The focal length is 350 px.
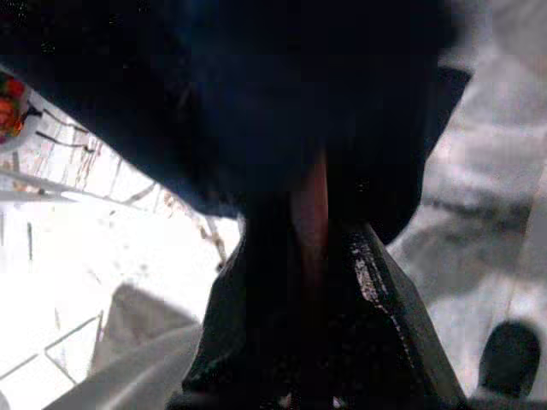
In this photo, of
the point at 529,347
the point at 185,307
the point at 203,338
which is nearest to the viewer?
the point at 203,338

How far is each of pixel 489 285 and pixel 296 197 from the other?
633 mm

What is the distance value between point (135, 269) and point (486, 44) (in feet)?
3.526

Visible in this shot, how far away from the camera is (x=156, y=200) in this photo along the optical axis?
1083 mm

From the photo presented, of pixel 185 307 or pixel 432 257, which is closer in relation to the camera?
pixel 432 257

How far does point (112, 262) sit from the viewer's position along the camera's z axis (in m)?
1.170

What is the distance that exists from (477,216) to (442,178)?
0.293 ft

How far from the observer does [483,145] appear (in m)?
0.614

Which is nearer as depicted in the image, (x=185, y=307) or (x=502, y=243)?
(x=502, y=243)

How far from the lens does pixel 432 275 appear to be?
24.49 inches

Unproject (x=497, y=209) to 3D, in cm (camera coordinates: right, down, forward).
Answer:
(38.0, 1.5, 58.7)

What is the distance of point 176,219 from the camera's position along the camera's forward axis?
1016 mm

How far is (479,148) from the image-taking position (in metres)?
0.615

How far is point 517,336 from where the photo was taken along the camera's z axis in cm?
54.2

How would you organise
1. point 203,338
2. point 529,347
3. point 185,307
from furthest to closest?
point 185,307 → point 529,347 → point 203,338

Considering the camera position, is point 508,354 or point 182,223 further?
point 182,223

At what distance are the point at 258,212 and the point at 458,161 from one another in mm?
657

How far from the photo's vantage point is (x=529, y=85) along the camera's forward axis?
59.2 centimetres

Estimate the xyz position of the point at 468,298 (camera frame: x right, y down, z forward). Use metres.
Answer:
(0.332, 0.167, 0.587)

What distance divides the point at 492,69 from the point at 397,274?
721 mm

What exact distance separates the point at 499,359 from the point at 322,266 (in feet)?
2.099

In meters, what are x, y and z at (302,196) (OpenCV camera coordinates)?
(0.006, -0.001, 0.070)

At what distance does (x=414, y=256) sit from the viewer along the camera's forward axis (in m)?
0.642
